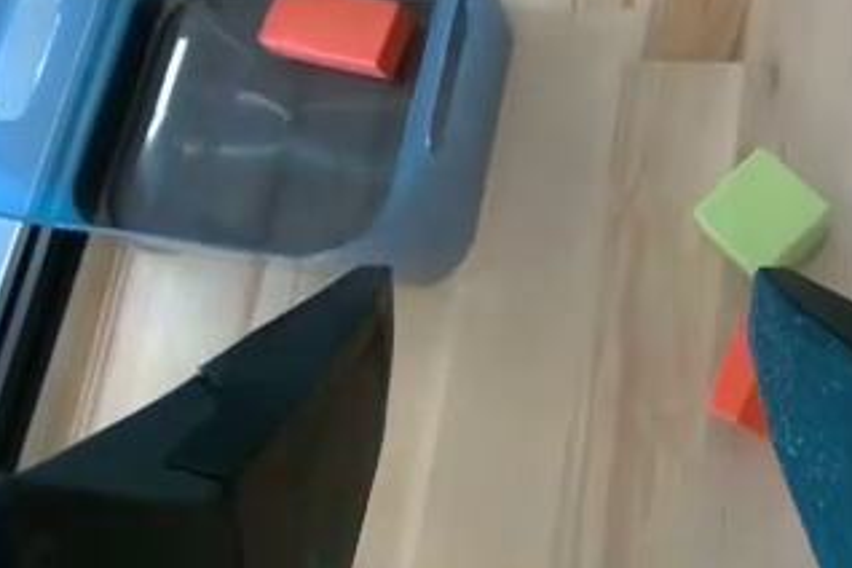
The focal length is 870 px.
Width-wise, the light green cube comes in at 3.5 centimetres.
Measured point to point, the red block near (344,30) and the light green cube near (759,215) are 18.6 centimetres apart.
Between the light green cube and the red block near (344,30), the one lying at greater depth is the red block.
